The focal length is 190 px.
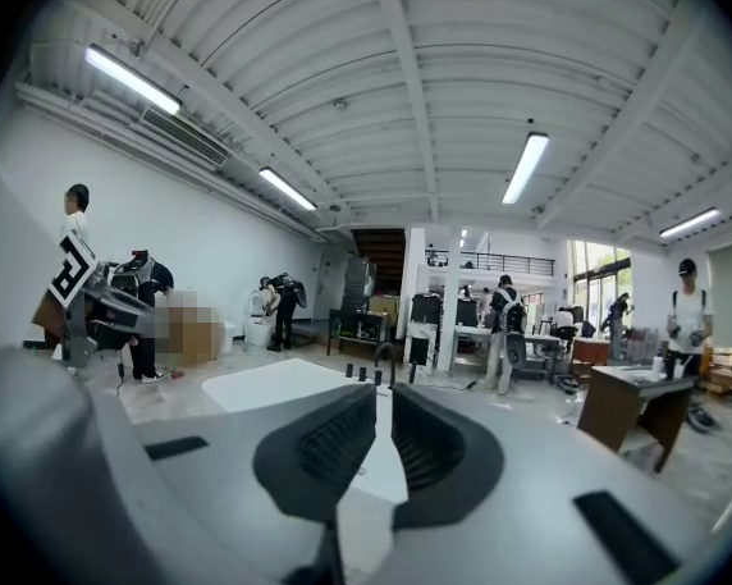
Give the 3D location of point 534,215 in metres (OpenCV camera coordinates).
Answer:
(2.837, -1.304, 2.452)

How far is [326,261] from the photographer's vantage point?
17.009ft

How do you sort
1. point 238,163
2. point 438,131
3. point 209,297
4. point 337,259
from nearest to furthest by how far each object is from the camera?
point 438,131
point 238,163
point 209,297
point 337,259

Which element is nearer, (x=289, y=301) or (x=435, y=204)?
(x=435, y=204)

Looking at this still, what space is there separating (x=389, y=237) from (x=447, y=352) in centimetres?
257.3

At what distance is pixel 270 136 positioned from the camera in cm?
169.7

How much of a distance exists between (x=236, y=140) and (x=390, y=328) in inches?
150.67

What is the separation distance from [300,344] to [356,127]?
3.589m

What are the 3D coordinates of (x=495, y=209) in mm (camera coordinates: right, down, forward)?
(2135, -1383, 2637)

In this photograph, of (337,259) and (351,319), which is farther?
(337,259)

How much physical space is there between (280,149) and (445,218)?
273.3cm

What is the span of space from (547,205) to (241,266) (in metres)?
5.242

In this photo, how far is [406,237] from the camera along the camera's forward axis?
3847 mm

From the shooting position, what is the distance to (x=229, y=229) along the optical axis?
2988 mm

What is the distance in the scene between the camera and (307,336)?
394.8cm

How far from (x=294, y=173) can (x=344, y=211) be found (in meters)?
1.171

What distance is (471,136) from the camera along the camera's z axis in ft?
4.689

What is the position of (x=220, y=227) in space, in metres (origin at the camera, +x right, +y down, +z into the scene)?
(-2.499, -1.086, 2.834)

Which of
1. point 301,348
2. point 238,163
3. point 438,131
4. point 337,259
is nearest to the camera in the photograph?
point 438,131

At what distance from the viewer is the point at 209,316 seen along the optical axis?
2147mm

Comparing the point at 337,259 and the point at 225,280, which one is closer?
the point at 225,280

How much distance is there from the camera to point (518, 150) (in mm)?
1376

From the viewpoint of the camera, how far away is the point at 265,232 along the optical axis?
3638 millimetres
